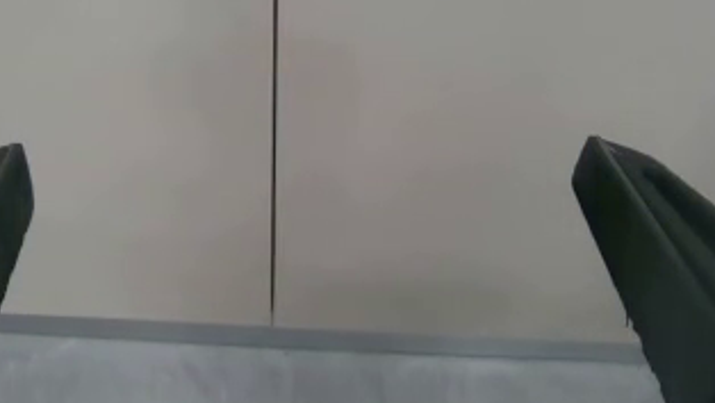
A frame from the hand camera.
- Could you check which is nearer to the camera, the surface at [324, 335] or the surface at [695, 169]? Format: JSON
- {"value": "surface at [695, 169]"}
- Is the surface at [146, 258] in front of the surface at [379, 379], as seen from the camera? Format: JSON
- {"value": true}
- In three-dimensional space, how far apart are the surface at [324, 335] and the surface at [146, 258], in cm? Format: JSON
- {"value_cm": 23.5}
